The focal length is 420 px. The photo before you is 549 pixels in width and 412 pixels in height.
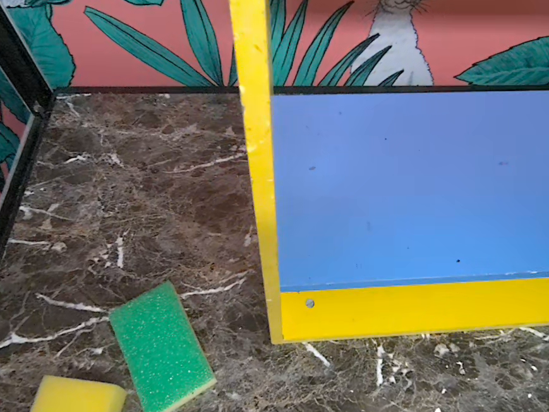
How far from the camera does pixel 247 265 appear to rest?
0.510m

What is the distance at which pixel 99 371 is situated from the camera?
45.6cm

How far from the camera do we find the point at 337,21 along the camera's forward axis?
0.609 metres

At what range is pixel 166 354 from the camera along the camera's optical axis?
1.443 ft

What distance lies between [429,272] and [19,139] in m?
0.628

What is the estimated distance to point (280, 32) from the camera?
62.5 cm

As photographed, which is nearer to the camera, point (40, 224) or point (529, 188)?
point (529, 188)

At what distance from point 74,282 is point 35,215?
0.108 m

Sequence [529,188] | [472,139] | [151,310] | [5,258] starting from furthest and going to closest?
[5,258] → [151,310] → [472,139] → [529,188]

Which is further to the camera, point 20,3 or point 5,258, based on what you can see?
point 20,3

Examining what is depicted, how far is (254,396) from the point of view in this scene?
1.422 feet

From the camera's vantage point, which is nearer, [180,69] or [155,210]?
[155,210]

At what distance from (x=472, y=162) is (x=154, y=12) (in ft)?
1.505

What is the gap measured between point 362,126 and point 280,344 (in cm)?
23.3

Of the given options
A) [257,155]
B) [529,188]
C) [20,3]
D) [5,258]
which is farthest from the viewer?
[20,3]

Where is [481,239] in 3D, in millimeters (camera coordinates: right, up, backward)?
(180, -27, -351)

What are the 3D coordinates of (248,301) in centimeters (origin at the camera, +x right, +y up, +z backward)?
(-2.7, -10.2, -48.7)

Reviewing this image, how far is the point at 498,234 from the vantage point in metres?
0.352

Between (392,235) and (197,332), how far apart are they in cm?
24.1

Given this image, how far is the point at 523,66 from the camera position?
0.658m

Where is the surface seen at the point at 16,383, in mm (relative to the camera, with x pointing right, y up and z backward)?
(-255, -168, -454)

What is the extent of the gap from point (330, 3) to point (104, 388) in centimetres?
51.4

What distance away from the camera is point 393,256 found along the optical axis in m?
0.347
